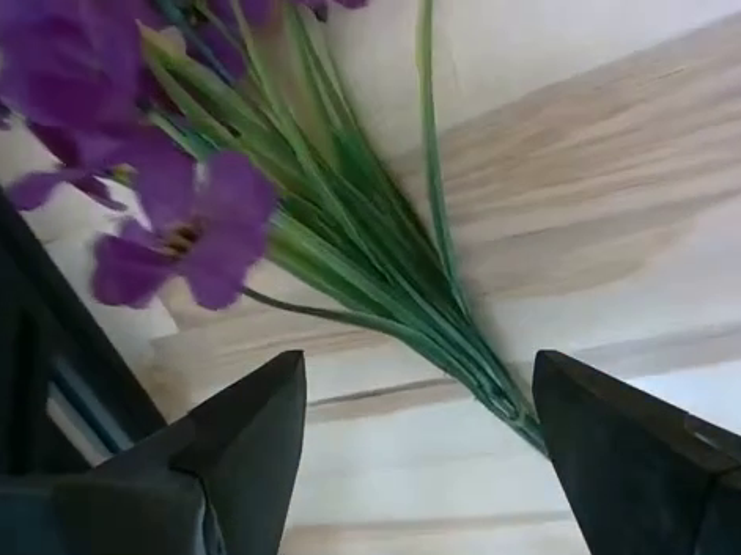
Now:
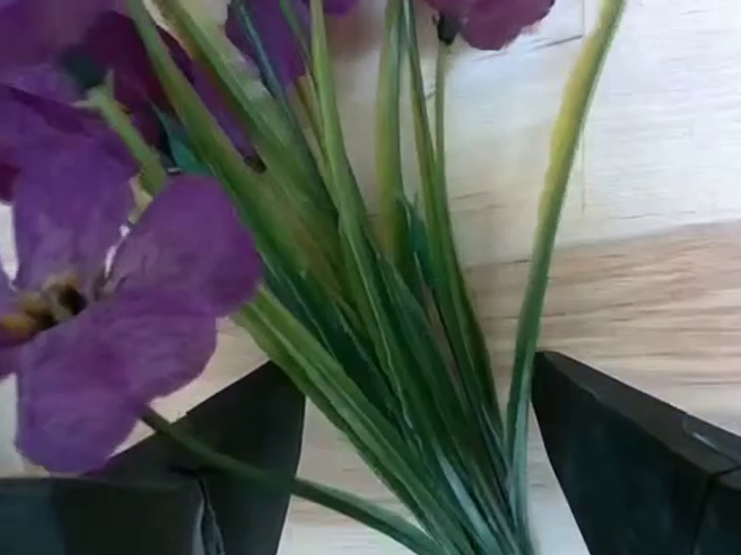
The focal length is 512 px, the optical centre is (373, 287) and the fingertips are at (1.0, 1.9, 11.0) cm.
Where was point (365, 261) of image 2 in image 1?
[322, 177]
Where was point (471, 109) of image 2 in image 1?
[352, 54]
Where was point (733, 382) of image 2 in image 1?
[600, 194]
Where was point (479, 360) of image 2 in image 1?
[414, 221]
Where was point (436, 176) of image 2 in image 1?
[346, 107]
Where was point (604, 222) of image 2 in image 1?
[479, 101]
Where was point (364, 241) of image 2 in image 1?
[317, 165]
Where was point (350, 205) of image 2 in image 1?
[301, 144]
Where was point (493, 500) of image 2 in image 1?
[446, 310]
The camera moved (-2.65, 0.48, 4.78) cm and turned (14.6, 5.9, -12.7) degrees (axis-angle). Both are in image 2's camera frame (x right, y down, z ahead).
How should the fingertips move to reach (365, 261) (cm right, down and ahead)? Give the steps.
Match in image 1: (322, 177)
Lens distortion: small
Corrected for the turn = (322, 177) rotated by (-14.6, -5.9, 12.7) degrees = (281, 293)
Shift in x = 281 - 365 = -84 px
Pixels from centre = 281 - 373 = -92 px
Depth = (focal length * move right - pixels from centre * move ahead) / shift = (512 * (-2.65) - (-92) * 4.78) / (-84) = (-1356.8 - (-439.76)) / (-84) = -917.04 / (-84) = 10.9 cm
Right of the camera = (x - centre x) * depth / focal length = (365 - 373) * 10.9 / 512 = -0.2 cm
Down from the camera = (y - centre y) * depth / focal length = (261 - 287) * 10.9 / 512 = -0.6 cm
From the fingertips = (right, down, depth) - fingertips = (-0.2, -0.6, 10.9) - (1.0, 1.9, 11.0) = (-1.2, -2.5, -0.1) cm
Between the fingers? no
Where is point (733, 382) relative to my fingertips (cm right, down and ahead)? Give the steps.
Match in image 1: (600, 194)
Lens distortion: small
Corrected for the turn = (600, 194) rotated by (-14.6, -5.9, 12.7) degrees = (539, 370)
Shift in x = 539 - 733 = -194 px
Pixels from centre = 539 - 373 = 166 px
Depth = (focal length * move right - pixels from centre * move ahead) / shift = (512 * (-2.65) - 166 * 4.78) / (-194) = (-1356.8 - 793.48) / (-194) = -2150.28 / (-194) = 11.1 cm
Right of the camera = (x - centre x) * depth / focal length = (733 - 373) * 11.1 / 512 = 7.8 cm
Down from the camera = (y - centre y) * depth / focal length = (382 - 287) * 11.1 / 512 = 2.1 cm
From the fingertips = (right, down, depth) - fingertips = (7.8, 2.1, 11.1) - (1.0, 1.9, 11.0) = (6.8, 0.2, 0.1) cm
Between the fingers? no
